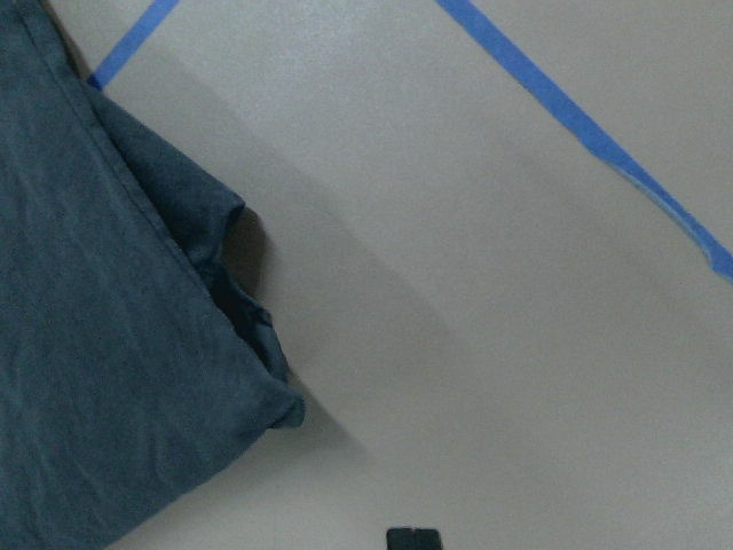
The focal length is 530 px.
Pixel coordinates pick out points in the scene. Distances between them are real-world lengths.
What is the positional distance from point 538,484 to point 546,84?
6.56 inches

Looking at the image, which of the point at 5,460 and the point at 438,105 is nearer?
the point at 438,105

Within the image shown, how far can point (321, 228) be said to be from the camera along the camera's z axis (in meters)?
0.238

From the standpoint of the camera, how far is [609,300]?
0.709ft

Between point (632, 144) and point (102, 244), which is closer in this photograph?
point (632, 144)

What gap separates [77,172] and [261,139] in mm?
83

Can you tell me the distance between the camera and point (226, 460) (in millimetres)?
226

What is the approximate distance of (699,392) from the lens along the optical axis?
21.0cm

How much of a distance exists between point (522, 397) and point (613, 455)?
4.2 cm

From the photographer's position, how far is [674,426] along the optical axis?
8.33 inches

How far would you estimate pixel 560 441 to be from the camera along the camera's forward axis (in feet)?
0.720

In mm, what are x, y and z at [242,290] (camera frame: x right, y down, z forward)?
(-56, 8, 238)

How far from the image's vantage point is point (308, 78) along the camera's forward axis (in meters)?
0.239

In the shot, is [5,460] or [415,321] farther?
[5,460]

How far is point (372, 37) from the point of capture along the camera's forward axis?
23.4cm

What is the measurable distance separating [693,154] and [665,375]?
3.50 inches

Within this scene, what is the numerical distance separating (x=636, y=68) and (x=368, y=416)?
183 mm

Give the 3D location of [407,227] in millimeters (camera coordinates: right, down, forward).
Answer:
(17, -20, 231)

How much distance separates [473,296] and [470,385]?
1.50 inches

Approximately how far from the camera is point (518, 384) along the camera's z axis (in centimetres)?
22.3

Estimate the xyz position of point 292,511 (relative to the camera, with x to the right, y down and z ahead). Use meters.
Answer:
(-0.034, 0.108, 0.239)
